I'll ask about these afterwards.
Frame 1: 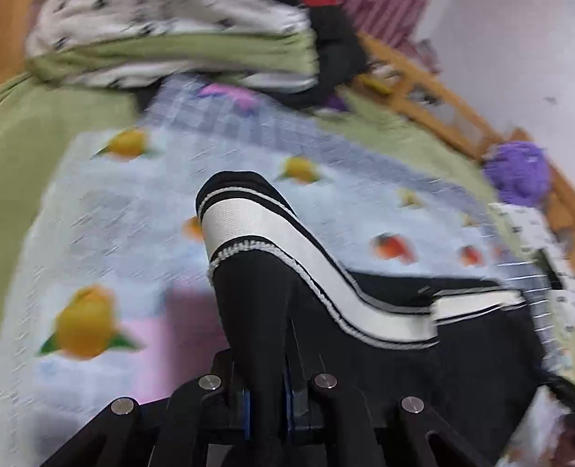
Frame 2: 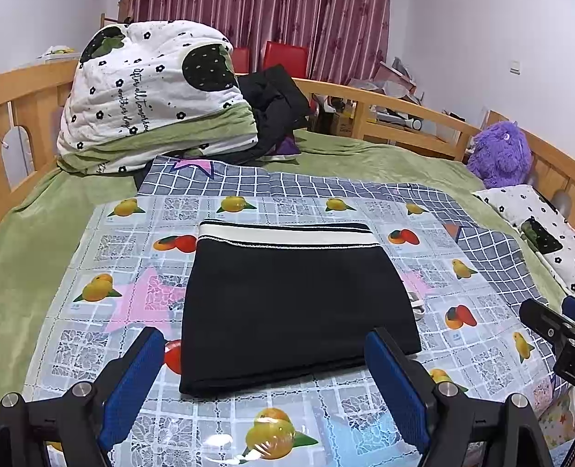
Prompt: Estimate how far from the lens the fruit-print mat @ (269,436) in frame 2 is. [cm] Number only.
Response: 24

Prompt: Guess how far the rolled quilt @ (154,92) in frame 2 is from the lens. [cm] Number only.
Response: 65

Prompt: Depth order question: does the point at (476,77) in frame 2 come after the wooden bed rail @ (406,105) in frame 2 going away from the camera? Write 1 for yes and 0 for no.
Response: 1

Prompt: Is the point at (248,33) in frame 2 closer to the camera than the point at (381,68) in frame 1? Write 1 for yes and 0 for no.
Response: 0

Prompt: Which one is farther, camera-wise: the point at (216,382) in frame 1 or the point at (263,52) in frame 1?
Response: point at (263,52) in frame 1

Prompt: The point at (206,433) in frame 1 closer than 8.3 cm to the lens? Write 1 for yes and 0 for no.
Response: 1

